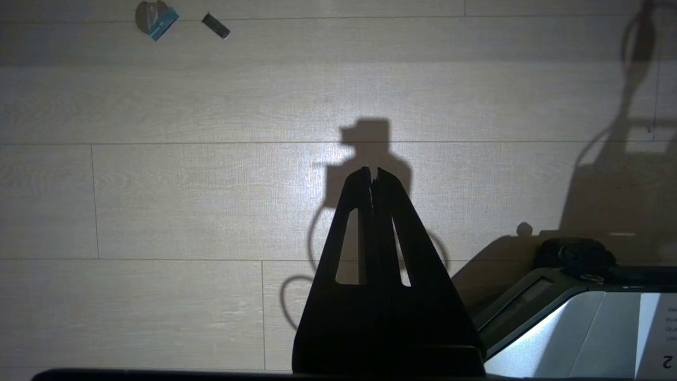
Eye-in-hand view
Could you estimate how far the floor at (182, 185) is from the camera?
0.593 m or so.
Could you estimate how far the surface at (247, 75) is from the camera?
0.576 m or so.
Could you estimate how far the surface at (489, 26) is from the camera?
0.556 m or so.
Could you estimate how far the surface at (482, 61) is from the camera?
0.561 m or so.
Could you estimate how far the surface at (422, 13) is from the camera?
0.557 m or so.
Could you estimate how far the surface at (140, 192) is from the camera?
0.597 m or so.
